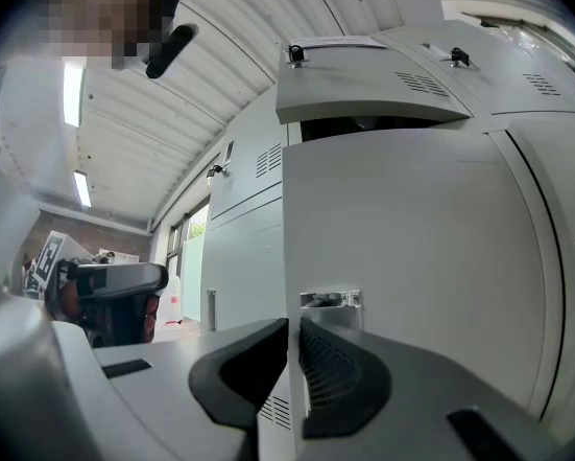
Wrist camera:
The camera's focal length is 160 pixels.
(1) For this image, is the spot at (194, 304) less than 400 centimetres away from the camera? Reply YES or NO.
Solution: YES.
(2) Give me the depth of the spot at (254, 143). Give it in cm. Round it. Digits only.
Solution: 38
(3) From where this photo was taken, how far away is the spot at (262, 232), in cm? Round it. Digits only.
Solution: 27
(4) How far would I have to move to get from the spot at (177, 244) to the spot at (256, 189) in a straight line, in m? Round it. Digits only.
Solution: 3.50
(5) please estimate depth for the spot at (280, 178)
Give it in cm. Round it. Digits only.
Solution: 28
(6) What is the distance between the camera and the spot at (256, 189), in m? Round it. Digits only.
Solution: 0.31
